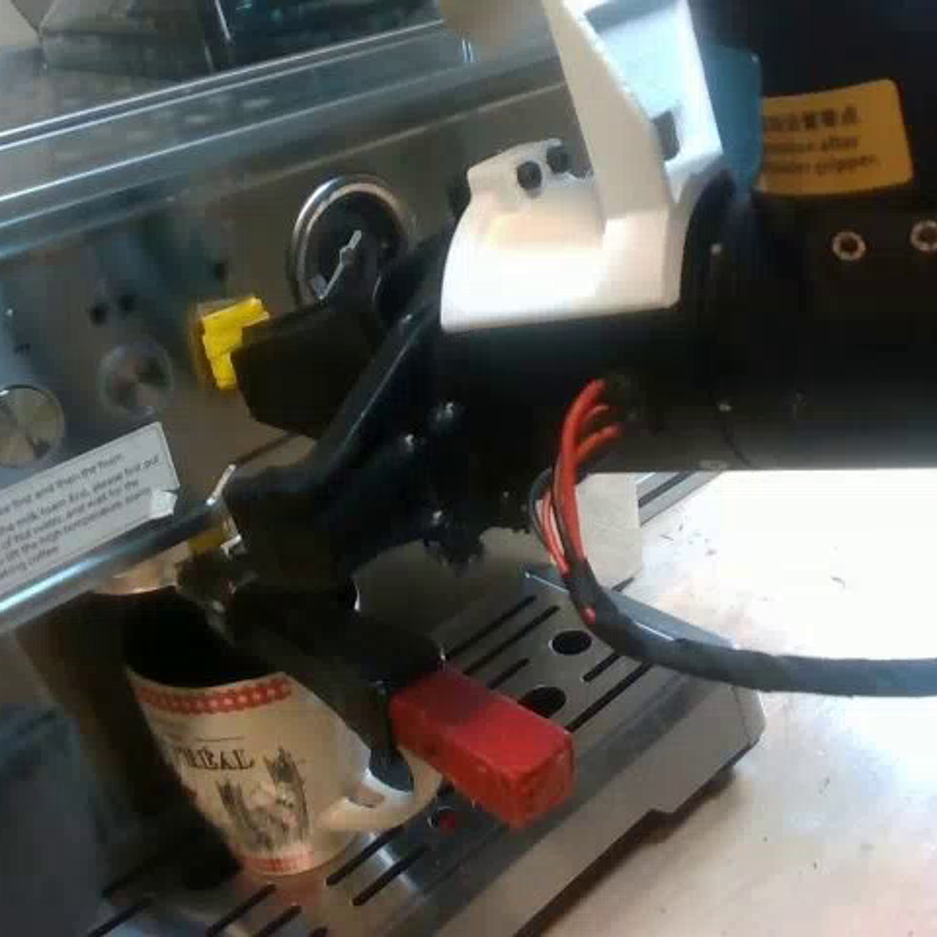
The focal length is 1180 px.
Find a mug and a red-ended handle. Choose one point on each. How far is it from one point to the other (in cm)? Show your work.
Mug: at (268, 791), depth: about 40.7 cm
Red-ended handle: at (463, 733), depth: about 28.9 cm
Gap across the image: about 8.4 cm
Depth gap = 40.7 - 28.9 = 11.8 cm
Total distance = sqrt(gap across the image^2 + depth gap^2) = sqrt(8.4^2 + 11.8^2) = 14.5 cm
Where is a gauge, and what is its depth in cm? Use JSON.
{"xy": [338, 231], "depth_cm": 33.1}
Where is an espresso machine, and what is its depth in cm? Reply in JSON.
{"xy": [53, 254], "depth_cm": 27.4}
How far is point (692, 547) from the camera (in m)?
0.703
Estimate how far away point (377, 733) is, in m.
0.307
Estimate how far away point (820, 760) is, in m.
0.540
